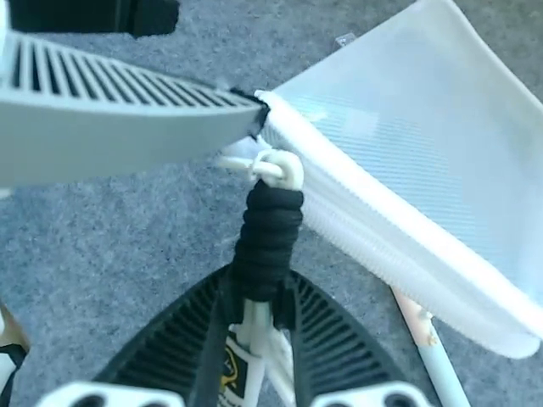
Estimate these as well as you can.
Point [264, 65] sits 27.9 cm from the camera.
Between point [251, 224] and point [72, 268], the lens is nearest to point [251, 224].
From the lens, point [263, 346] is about 11.9 cm away.
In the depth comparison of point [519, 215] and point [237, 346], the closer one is point [237, 346].
